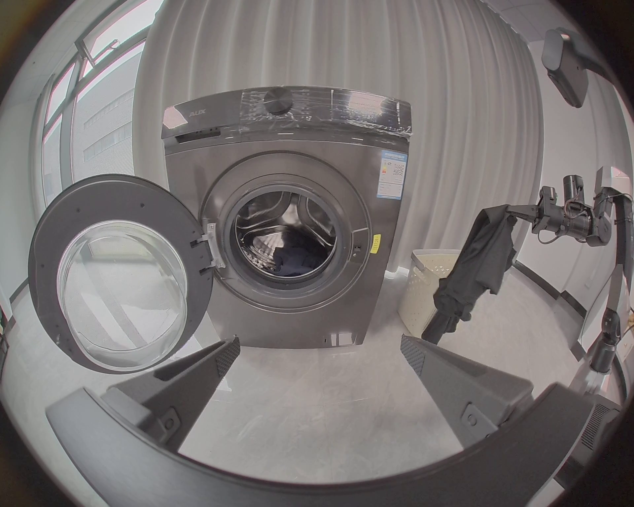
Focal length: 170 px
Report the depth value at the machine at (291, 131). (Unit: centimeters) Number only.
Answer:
30.6
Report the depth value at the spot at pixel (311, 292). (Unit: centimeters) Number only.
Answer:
51.0
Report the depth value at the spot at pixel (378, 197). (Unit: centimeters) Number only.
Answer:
38.3
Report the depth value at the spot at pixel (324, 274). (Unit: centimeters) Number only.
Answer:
48.6
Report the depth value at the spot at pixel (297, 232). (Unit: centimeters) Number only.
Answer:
73.3
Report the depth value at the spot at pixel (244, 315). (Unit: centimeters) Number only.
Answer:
53.7
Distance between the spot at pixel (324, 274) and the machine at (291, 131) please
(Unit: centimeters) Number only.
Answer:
36.7
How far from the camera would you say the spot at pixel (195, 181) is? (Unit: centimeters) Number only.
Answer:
33.7
